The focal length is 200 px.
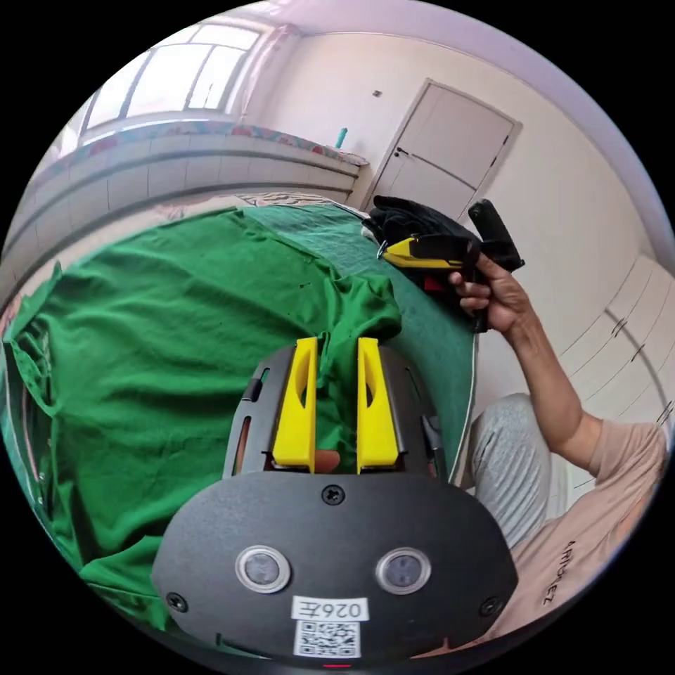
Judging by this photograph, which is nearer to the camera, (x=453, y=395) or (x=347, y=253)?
(x=453, y=395)

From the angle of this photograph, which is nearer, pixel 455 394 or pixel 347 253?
pixel 455 394

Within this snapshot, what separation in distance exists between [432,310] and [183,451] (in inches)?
32.03

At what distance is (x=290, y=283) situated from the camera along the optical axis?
1.594 ft

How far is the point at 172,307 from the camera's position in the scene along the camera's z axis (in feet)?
1.056

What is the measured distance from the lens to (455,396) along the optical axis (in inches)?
18.35

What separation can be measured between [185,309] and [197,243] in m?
0.297

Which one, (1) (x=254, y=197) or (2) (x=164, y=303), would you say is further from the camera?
(1) (x=254, y=197)

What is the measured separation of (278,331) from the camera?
1.250 ft

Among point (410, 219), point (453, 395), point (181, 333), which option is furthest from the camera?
point (410, 219)

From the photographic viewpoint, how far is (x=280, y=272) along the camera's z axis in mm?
500

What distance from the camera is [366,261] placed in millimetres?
759

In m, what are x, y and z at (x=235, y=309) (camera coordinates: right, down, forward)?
(-0.218, -0.073, 0.374)

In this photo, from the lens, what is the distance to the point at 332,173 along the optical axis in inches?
93.11

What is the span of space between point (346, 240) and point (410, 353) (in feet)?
2.063

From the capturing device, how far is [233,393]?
0.914 feet

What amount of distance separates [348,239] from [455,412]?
823mm

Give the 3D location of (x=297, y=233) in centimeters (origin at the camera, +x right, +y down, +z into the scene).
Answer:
(-17.8, -45.2, 72.2)

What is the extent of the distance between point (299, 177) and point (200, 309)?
2.696 meters

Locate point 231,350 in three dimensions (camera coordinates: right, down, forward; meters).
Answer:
(-0.194, 0.010, 0.322)

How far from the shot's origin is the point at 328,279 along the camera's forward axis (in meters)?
0.541

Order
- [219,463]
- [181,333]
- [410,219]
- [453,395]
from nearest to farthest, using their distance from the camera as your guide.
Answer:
[219,463]
[181,333]
[453,395]
[410,219]

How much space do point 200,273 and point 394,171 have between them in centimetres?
367.4
